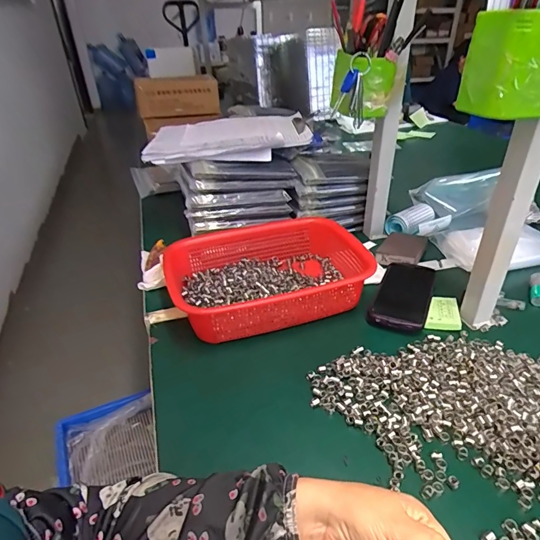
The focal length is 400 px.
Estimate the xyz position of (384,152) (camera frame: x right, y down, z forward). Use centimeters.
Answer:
(20.7, -20.8, 72.1)

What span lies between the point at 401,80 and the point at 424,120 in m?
1.250

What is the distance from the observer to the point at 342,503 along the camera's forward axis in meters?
0.267

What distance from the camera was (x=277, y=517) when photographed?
274mm

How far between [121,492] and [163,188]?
914mm

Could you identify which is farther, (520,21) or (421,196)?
(421,196)

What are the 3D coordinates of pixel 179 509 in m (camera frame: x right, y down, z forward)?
(-0.067, 0.178, 0.285)

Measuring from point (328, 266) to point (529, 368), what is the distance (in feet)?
1.098

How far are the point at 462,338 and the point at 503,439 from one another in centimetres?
16.7

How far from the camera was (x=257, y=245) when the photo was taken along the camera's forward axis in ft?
2.276

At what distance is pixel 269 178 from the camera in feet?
2.477

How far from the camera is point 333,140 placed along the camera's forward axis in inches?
35.40

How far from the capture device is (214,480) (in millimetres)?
304

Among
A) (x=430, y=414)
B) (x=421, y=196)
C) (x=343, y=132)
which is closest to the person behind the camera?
(x=430, y=414)

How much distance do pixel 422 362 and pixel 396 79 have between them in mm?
447

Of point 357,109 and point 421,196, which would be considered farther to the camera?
point 421,196

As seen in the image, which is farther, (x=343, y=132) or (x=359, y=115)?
(x=343, y=132)

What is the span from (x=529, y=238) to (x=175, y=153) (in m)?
0.640

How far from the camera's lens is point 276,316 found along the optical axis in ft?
1.749

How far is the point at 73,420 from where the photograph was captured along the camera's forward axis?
1147 millimetres

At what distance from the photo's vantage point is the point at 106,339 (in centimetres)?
208.2

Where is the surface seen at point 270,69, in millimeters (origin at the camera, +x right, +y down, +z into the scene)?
(6, -1005, 2101)

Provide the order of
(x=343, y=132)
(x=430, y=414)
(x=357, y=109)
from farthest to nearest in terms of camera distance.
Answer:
(x=343, y=132), (x=357, y=109), (x=430, y=414)
